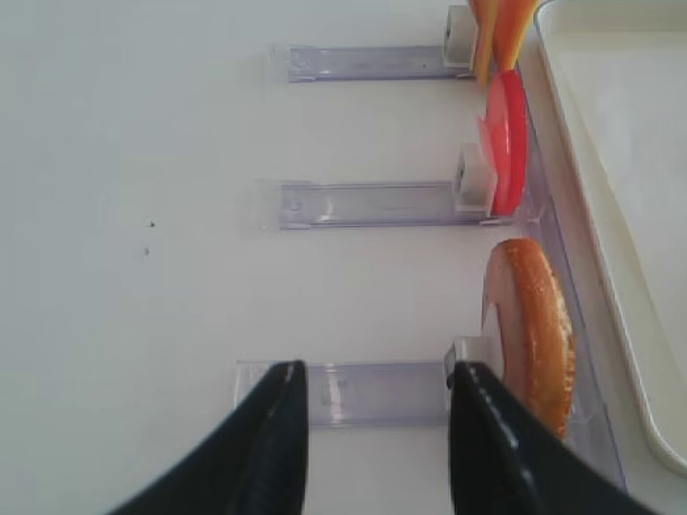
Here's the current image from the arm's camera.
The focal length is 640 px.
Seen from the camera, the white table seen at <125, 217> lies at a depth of 406 mm.
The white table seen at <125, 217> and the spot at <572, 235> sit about 274 mm from each other.
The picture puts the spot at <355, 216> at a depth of 401 mm.
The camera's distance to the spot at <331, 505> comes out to 305 mm.
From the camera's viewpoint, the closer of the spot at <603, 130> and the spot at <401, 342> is the spot at <401, 342>.
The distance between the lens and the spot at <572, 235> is 386 mm.
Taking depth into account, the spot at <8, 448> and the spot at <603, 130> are 403 mm apart.
